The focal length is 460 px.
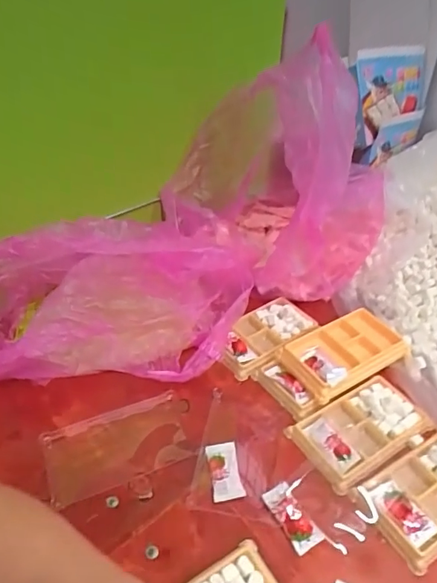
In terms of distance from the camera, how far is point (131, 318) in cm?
53.4

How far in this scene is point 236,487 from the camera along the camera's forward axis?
16.85 inches

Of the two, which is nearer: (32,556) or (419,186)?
(32,556)

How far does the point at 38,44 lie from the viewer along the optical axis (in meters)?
0.17

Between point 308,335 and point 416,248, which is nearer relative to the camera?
point 308,335

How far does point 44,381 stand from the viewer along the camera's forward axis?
51.0cm

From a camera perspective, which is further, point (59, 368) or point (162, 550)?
point (59, 368)

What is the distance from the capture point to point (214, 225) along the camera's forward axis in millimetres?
683

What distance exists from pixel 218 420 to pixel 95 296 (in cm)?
19.6

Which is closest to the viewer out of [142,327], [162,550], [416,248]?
[162,550]

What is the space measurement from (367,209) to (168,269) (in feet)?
1.00

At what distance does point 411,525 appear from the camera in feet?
1.30

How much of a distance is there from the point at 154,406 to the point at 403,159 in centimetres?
50.4

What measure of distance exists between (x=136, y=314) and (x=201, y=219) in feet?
0.65

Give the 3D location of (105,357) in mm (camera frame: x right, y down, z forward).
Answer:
(-125, 73, 513)

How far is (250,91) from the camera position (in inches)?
27.20

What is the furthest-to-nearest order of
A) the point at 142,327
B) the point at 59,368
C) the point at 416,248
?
1. the point at 416,248
2. the point at 142,327
3. the point at 59,368

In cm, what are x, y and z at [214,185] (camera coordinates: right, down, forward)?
(-0.7, -18.3, 80.1)

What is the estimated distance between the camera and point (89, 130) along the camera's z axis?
25.1 cm

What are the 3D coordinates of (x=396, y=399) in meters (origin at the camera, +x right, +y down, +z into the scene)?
(0.194, 0.117, 0.506)

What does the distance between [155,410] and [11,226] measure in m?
0.24

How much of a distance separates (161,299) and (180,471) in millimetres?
204

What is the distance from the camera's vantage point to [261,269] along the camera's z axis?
0.63m
